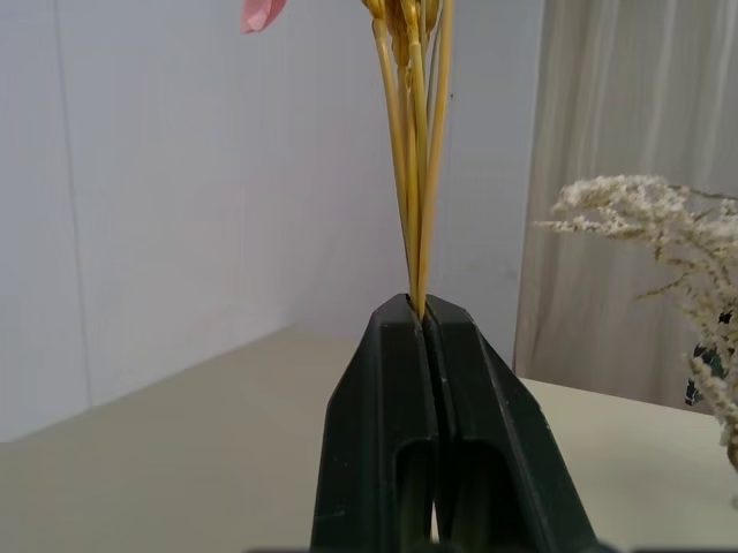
Input: What is the distance between the camera and the spot at pixel <36, 446> in cm? Leave out the unit.
Output: 49
Input: Need the closer of the spot at pixel <183, 369> and the spot at pixel <90, 52> to the camera.
Output: spot at pixel <90, 52>
Input: Is distance camera to the spot at pixel <285, 279> smaller than 180cm?
Output: yes
Input: Relative to the spot at pixel <75, 141>, how far back does the spot at pixel <684, 138> sit in cm? Leave out the unit.
Output: 62
Input: Compute the depth of the spot at pixel <61, 391> in camera coordinates. I need it in cm. Leave out the unit.
Output: 50
